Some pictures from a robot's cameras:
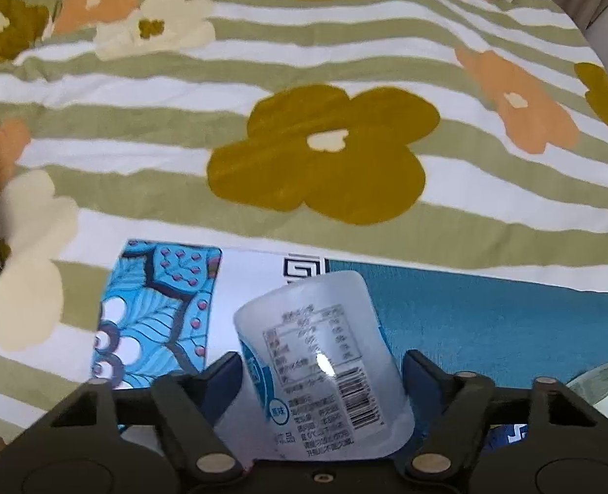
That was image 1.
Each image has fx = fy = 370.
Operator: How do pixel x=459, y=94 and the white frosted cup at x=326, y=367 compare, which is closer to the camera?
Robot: white frosted cup at x=326, y=367
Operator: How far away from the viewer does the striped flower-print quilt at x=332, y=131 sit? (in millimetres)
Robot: 459
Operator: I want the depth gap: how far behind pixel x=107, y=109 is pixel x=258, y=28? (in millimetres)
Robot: 107
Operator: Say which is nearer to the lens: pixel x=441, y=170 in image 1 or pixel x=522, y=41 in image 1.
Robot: pixel x=441, y=170 in image 1
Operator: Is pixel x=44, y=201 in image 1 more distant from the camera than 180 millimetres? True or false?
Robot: True.
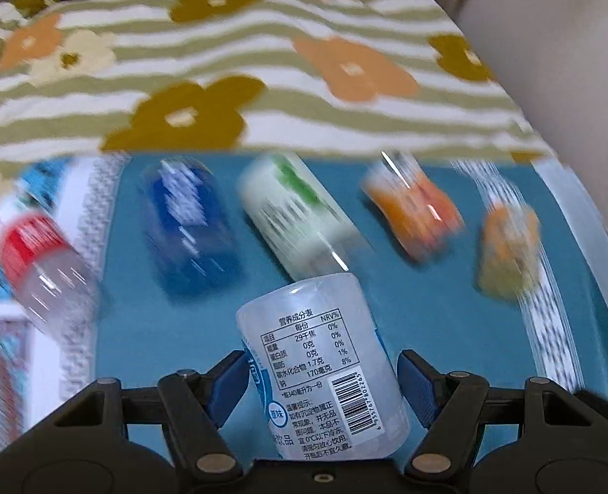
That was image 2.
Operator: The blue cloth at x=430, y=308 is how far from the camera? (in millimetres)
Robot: 299
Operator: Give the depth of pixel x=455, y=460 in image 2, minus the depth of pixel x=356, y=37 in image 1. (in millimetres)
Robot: -501
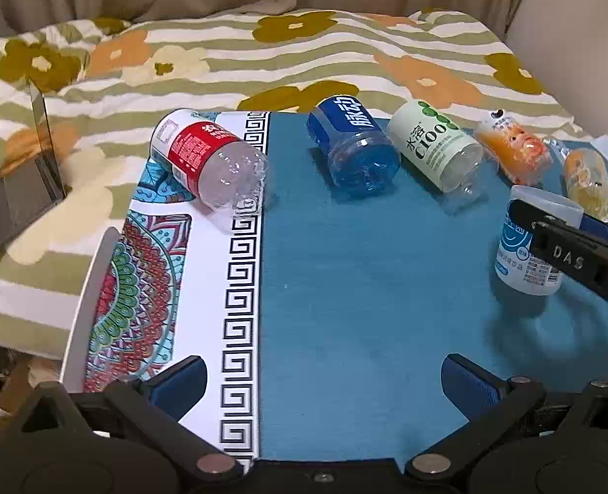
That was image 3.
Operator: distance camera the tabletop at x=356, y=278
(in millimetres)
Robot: 283
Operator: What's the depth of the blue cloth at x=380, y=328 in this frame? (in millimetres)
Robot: 259
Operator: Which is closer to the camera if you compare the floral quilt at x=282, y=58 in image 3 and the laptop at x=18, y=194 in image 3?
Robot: laptop
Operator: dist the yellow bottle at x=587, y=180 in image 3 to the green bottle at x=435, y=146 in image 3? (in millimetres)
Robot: 187
